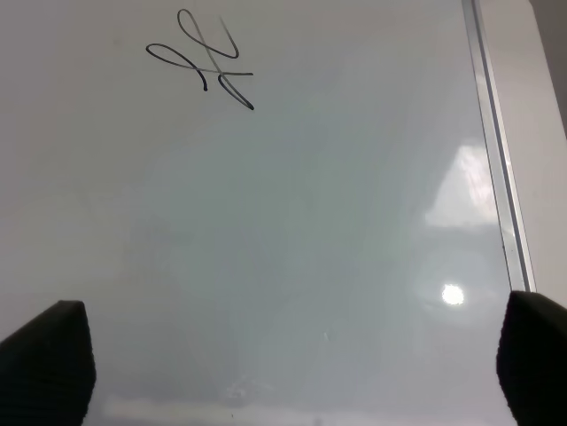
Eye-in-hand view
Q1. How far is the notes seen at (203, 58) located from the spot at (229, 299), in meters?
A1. 0.281 m

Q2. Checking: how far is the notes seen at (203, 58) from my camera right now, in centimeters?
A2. 56.7 cm

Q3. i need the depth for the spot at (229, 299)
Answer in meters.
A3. 0.406 m

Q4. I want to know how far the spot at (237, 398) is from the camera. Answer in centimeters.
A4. 36.4 cm

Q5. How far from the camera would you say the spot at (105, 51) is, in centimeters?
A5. 56.2 cm

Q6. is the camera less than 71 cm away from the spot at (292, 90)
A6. Yep

